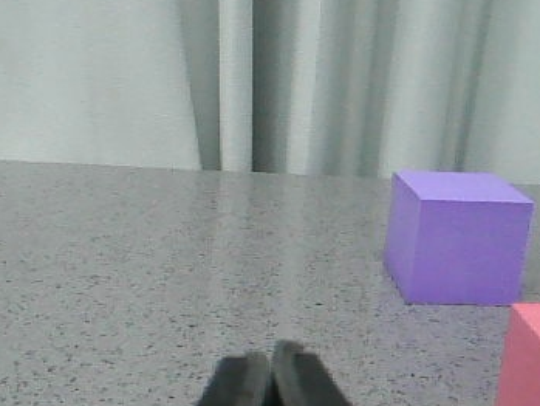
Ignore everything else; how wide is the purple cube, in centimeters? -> ~8.0 cm
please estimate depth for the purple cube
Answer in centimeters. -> ~40.1 cm
